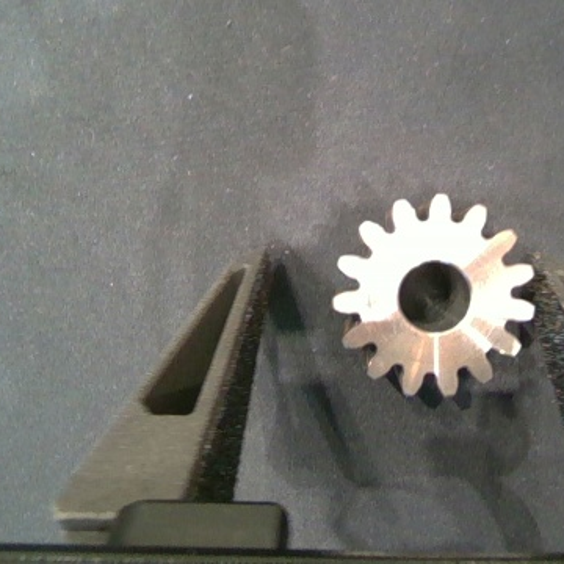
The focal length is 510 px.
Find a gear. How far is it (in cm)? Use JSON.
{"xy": [434, 304], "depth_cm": 12.9}
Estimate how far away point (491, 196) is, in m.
0.133
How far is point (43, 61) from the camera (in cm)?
12.8
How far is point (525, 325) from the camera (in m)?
0.135
